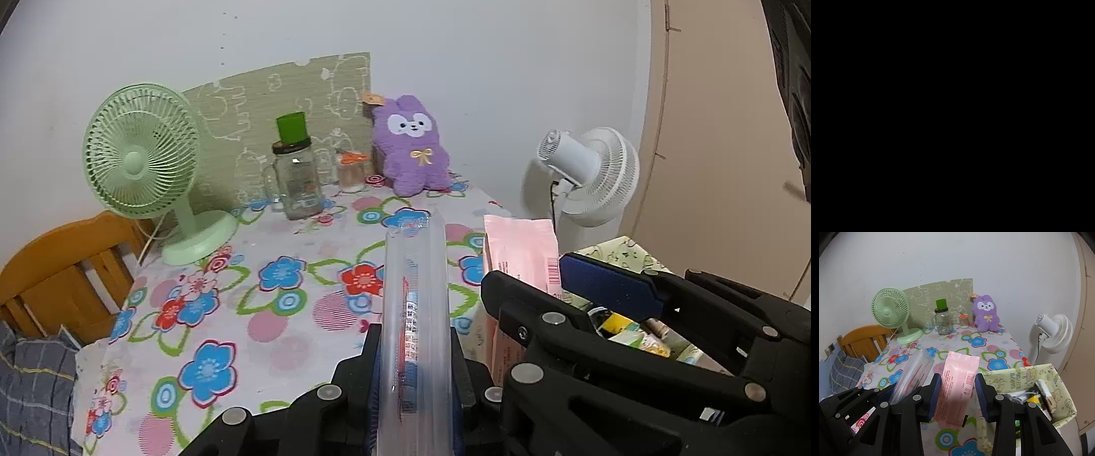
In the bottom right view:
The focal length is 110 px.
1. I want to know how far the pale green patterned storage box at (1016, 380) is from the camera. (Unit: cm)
22.1 centimetres
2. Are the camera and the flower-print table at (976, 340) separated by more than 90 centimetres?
no
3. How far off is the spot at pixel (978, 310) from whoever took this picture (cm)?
57.2 centimetres
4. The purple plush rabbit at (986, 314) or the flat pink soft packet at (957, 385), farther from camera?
the purple plush rabbit
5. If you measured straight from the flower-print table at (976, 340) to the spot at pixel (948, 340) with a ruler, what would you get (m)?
0.142 metres
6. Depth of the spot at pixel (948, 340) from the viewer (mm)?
548 millimetres
